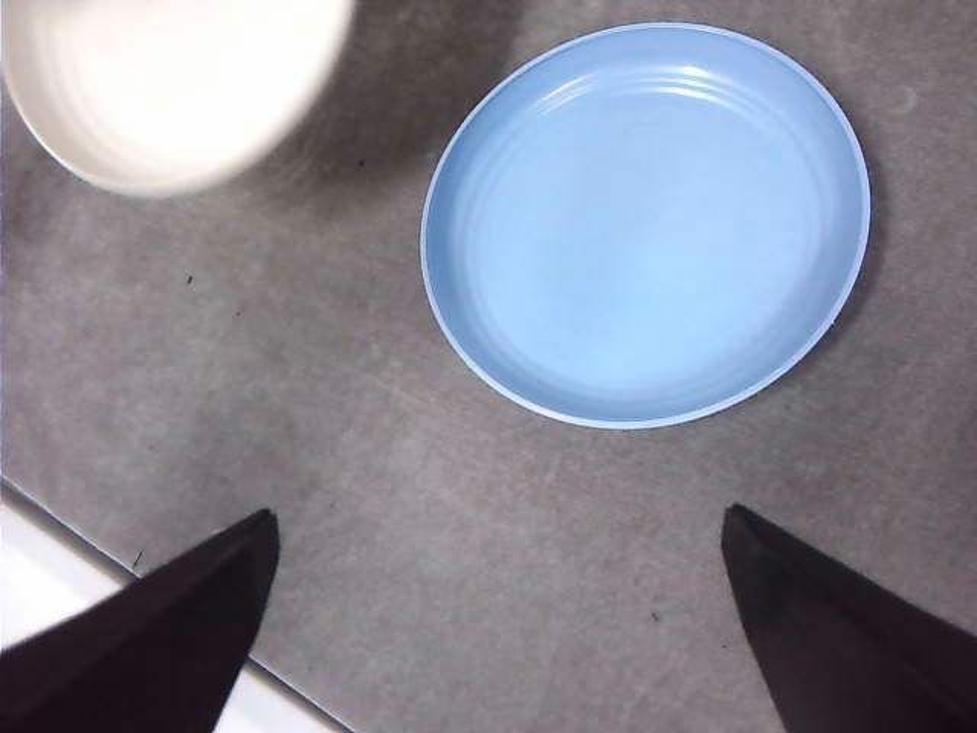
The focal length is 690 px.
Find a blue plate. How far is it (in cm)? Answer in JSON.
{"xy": [648, 223], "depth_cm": 33.5}
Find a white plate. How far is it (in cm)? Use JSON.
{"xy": [168, 84], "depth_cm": 35.4}
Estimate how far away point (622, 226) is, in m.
0.338
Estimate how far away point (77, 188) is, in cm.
45.2
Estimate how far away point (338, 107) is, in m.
0.407
